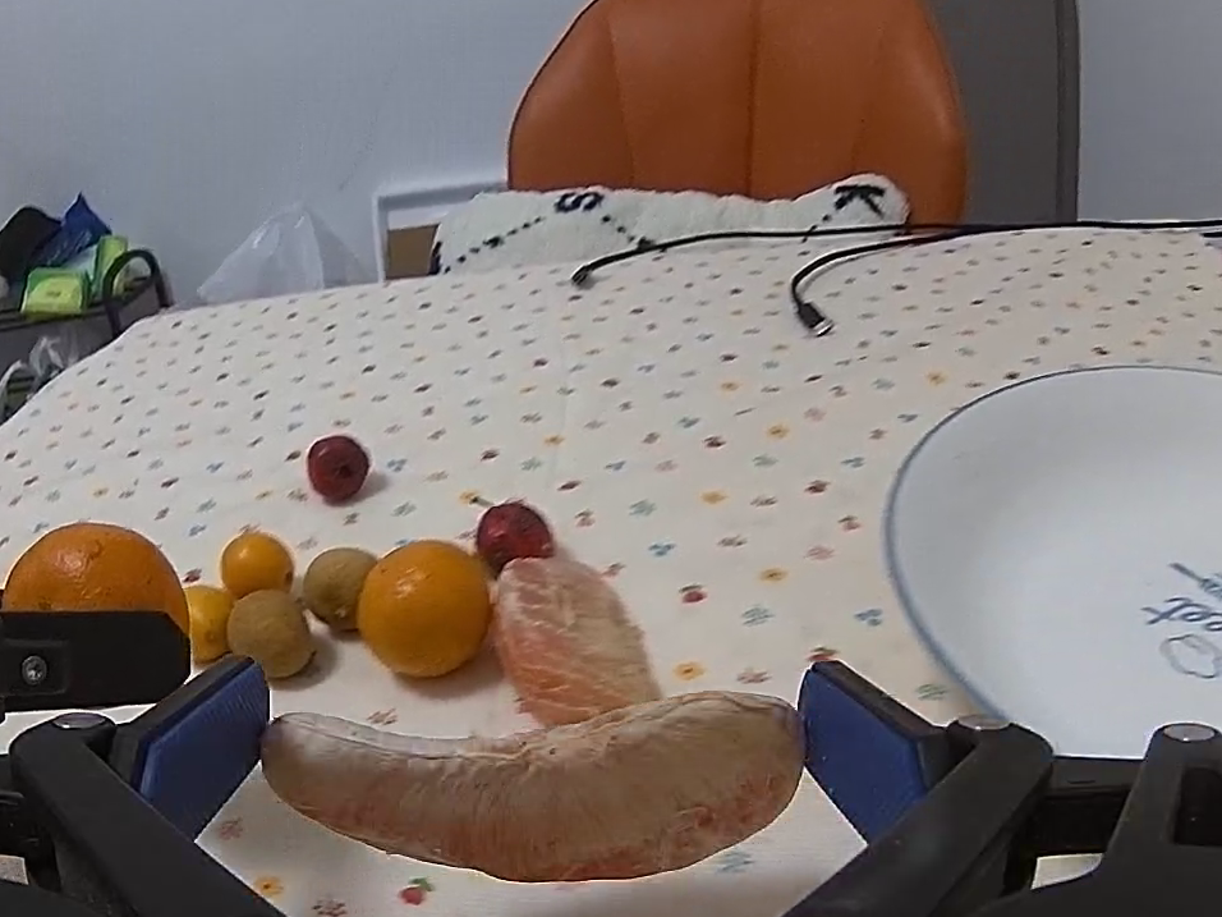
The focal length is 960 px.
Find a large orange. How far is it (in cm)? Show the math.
Location: (427, 609)
Edges: (423, 541), (423, 677)
Apparent size = 677 − 541 = 136 px
Actual size ≈ 3.8 cm
Distance from the camera = focal length × actual size / apparent size = 960 × 3.8 / 136 = 26.8 cm
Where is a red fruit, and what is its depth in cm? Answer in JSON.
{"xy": [511, 527], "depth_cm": 29.8}
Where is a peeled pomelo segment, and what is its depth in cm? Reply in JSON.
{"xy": [569, 643], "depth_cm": 24.5}
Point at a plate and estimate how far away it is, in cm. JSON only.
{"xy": [1122, 556], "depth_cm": 25.2}
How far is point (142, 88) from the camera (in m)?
1.759
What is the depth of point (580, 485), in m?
0.350
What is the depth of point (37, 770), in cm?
7.7
